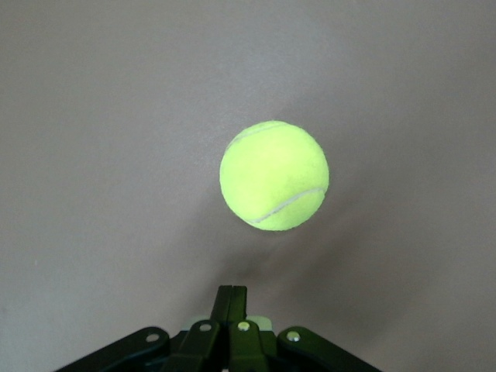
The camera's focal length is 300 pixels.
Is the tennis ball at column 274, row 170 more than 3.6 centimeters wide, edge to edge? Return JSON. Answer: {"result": true}
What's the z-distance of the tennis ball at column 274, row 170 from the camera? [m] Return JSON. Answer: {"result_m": 0.164}
